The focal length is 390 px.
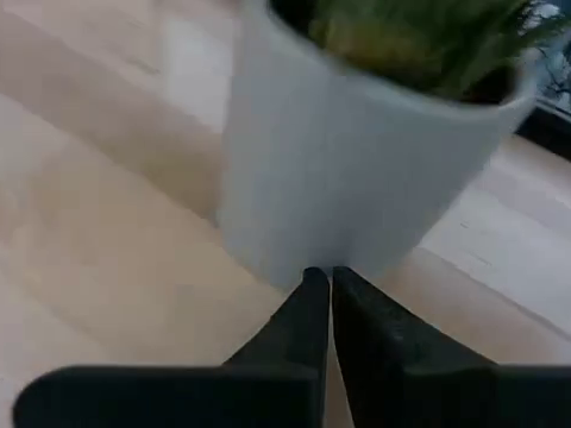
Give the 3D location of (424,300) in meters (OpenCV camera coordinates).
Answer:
(0.048, 0.030, 0.133)

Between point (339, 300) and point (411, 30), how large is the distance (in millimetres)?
61

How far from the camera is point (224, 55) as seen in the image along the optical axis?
212 millimetres

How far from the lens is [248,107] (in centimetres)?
9.3

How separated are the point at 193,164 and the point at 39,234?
0.186ft

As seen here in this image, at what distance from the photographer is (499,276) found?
0.149m

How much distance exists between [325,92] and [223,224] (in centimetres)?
6.4

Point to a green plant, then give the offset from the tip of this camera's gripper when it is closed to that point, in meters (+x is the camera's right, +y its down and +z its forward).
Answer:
[422,38], offset (0.016, -0.056, -0.029)

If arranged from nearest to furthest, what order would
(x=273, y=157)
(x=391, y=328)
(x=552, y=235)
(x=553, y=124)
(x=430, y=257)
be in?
(x=391, y=328)
(x=273, y=157)
(x=430, y=257)
(x=552, y=235)
(x=553, y=124)

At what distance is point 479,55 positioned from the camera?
8.2cm

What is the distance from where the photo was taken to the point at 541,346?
132 mm

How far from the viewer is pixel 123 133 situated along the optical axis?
0.493 feet

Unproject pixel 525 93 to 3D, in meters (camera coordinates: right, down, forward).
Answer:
(0.054, -0.027, 0.085)

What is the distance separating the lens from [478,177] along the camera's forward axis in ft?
0.637

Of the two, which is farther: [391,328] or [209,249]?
[209,249]

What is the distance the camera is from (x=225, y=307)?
0.113 meters

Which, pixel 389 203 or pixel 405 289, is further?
pixel 405 289

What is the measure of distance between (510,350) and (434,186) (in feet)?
0.245
